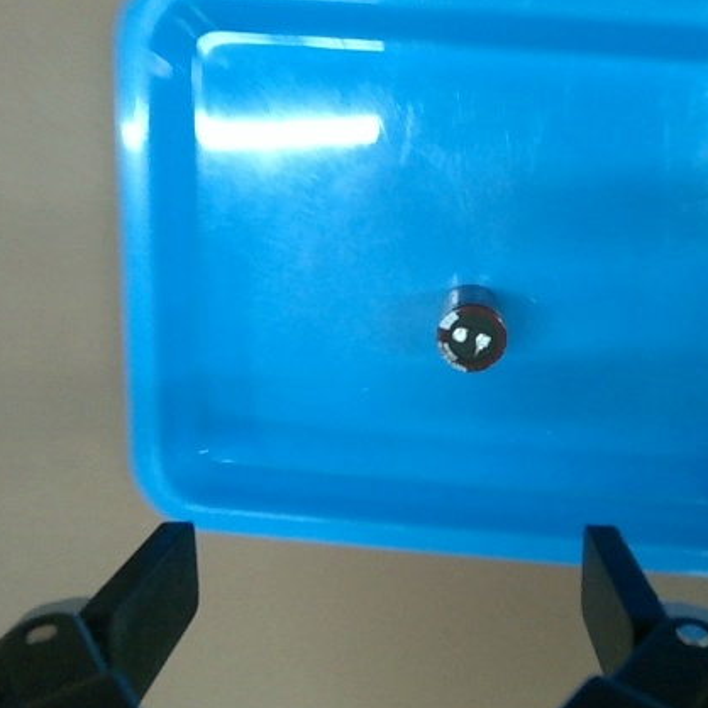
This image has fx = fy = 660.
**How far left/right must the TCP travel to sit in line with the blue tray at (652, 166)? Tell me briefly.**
It comes to 11.5 centimetres to the right.

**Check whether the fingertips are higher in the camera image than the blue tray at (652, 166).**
No.

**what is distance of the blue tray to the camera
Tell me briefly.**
Roughly 30.8 centimetres.

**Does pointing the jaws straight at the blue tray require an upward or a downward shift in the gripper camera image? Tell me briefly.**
The gripper should go up.

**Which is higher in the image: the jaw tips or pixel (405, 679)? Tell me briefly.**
In the image, the jaw tips appear higher than pixel (405, 679).

